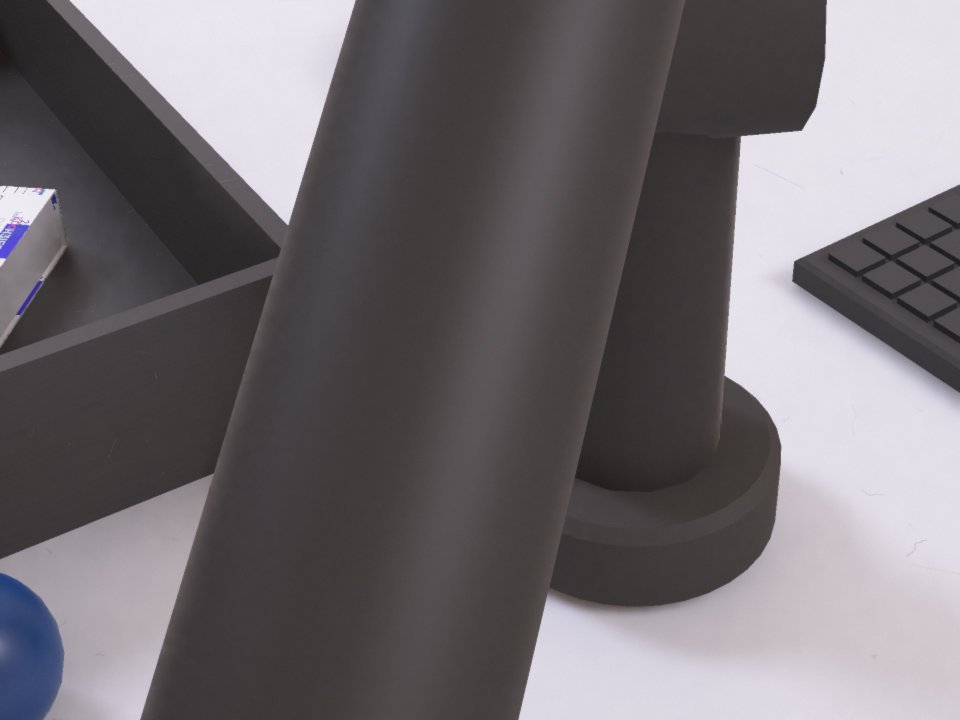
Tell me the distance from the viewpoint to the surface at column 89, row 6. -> 36.2 inches
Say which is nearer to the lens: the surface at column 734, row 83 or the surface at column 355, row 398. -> the surface at column 355, row 398
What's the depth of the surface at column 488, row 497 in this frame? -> 10.1 inches
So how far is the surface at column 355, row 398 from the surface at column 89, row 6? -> 28.3 inches
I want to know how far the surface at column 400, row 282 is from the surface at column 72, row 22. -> 20.5 inches
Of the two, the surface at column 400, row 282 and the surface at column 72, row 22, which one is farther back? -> the surface at column 72, row 22
